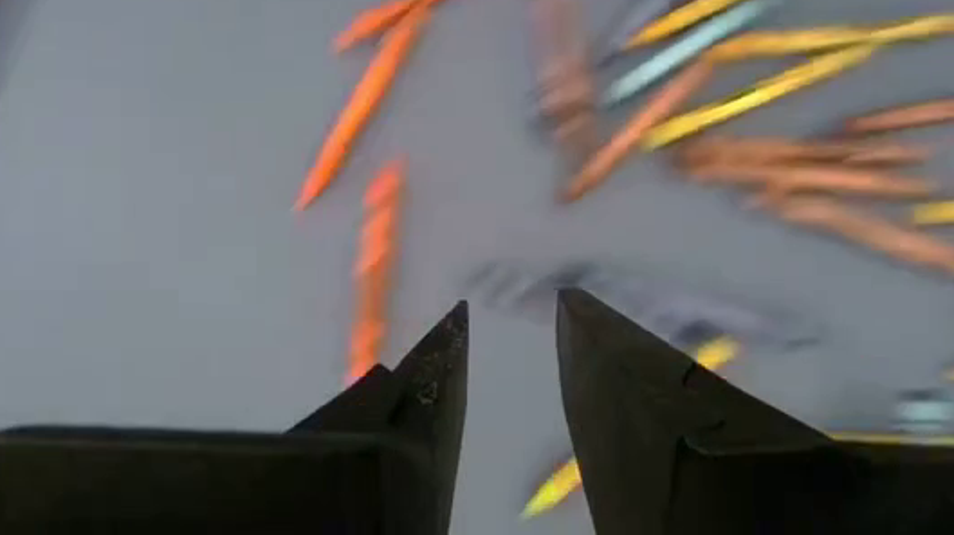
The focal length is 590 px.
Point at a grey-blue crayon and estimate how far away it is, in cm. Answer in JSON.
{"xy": [729, 22], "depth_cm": 24.2}
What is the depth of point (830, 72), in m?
0.23
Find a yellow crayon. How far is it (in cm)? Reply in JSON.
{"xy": [832, 63], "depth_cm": 23.3}
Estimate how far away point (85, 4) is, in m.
0.30
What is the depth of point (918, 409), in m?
0.20
